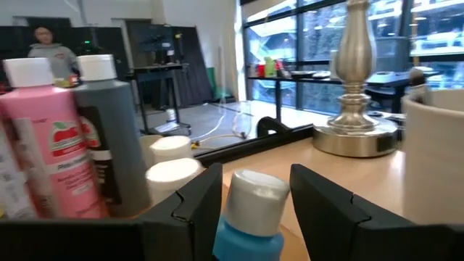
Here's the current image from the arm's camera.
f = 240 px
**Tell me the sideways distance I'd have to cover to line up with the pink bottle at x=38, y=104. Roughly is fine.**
Best guess: 0.17 m left.

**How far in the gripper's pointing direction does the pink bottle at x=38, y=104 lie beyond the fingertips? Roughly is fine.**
0.08 m more.

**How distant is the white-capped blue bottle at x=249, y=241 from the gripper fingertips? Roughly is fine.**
The gap is 0.03 m.

